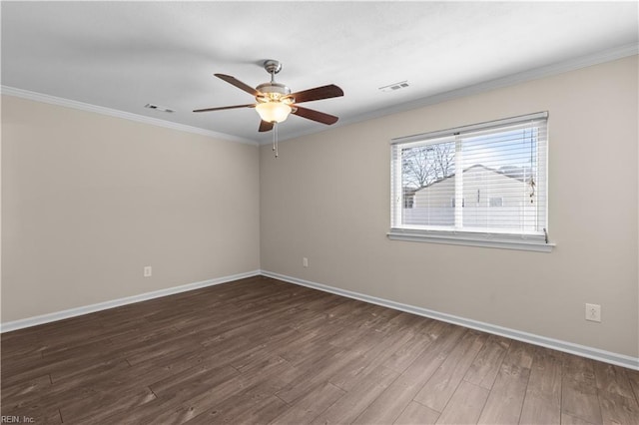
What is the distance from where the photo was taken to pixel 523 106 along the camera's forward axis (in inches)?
105

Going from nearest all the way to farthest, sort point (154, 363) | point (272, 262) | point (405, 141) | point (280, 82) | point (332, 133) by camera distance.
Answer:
point (154, 363), point (280, 82), point (405, 141), point (332, 133), point (272, 262)

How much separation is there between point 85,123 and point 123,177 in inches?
27.8

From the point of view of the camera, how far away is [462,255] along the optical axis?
305cm

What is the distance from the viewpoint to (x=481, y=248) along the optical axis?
115 inches

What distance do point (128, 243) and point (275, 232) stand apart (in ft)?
6.98

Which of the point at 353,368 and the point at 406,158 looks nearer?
the point at 353,368

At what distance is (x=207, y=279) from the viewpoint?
4574 mm

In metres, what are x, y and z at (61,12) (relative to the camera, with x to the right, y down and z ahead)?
(-1.58, -1.23, 1.80)

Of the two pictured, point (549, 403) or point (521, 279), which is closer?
point (549, 403)

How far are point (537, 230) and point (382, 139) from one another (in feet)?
6.20

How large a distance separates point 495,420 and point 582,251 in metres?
1.61

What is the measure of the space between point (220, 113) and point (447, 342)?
358cm

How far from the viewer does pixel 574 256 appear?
2.45m

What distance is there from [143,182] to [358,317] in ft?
10.7

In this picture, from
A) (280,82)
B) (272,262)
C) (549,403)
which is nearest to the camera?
(549,403)

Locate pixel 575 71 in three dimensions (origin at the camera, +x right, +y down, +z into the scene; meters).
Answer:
(2.12, -1.17, 2.43)

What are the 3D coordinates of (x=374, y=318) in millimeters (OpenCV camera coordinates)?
(615, 1179, 3254)

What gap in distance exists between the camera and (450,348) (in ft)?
8.42

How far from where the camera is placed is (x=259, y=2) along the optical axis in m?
1.72

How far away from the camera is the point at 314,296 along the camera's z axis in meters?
4.05

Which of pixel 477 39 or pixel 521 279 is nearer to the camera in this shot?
pixel 477 39

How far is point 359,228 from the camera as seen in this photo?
3.91 meters
